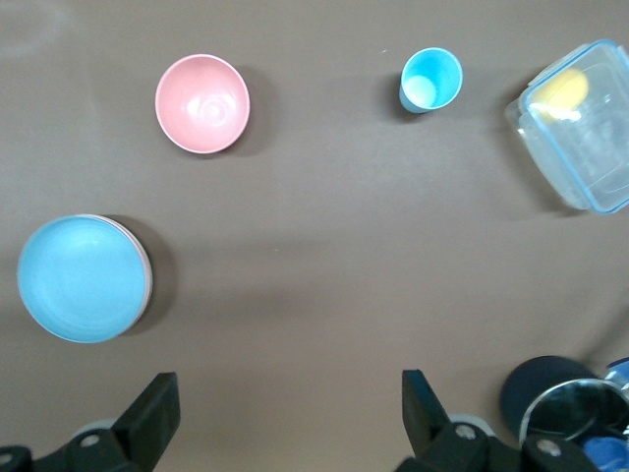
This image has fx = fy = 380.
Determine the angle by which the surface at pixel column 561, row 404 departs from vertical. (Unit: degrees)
86
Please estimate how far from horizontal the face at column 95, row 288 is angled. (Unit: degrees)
3
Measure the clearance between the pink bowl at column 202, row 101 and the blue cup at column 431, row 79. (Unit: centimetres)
21.9
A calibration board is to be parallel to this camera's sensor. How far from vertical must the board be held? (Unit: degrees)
84
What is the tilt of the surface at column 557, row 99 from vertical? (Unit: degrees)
89
